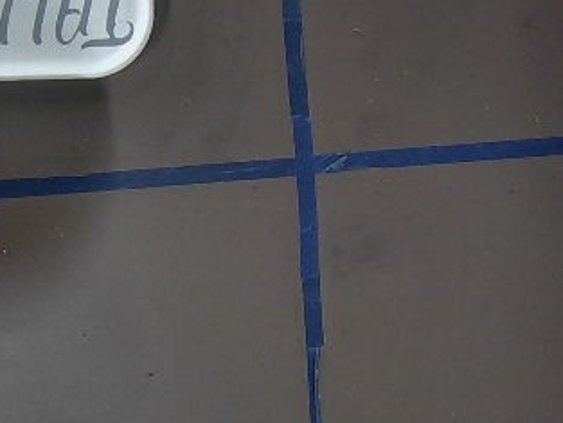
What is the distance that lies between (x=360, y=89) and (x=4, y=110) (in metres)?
0.186

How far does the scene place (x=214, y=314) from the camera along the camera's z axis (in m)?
0.458

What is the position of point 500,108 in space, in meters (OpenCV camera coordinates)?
(0.118, -0.055, 0.451)

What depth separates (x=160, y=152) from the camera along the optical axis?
1.463ft

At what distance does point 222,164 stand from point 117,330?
0.107m

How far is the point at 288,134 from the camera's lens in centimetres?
44.8

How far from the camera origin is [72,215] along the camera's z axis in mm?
448

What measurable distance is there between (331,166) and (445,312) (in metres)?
0.104

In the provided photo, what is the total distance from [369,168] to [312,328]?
94 mm

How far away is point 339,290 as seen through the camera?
460 millimetres

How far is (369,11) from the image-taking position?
442 millimetres

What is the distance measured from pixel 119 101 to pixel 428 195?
0.566 ft

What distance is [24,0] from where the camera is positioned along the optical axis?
43.1 centimetres

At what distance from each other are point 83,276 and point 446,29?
0.234m

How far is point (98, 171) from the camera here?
446 mm

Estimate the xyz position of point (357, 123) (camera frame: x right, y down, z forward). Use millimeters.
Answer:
(40, -47, 449)

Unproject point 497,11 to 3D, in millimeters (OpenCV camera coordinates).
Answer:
(114, -106, 445)

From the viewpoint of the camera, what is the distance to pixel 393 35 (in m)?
0.444
